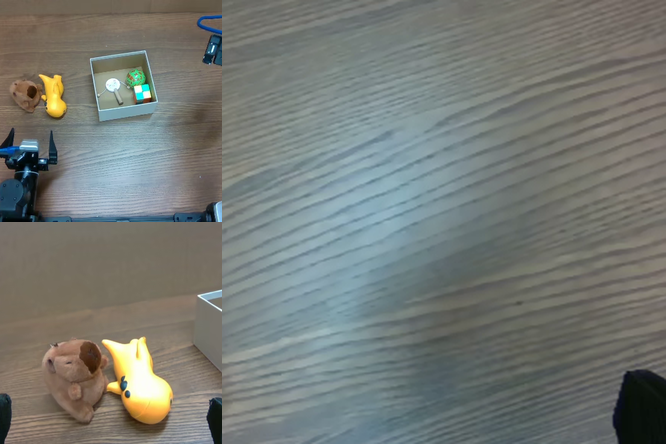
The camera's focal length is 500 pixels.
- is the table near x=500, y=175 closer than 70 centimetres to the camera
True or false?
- True
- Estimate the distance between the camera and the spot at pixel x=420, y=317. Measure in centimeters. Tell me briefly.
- Around 34.9 centimetres.
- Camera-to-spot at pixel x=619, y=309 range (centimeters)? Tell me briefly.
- Maybe 35.9 centimetres.
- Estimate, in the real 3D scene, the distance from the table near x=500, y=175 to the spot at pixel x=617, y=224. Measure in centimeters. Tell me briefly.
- It's about 8.7 centimetres.
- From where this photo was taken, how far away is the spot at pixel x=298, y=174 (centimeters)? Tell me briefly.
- 34.6 centimetres.
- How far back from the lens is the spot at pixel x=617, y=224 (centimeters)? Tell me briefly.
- Depth: 36.1 centimetres.
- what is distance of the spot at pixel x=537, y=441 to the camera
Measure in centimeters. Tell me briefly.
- Depth: 35.2 centimetres.
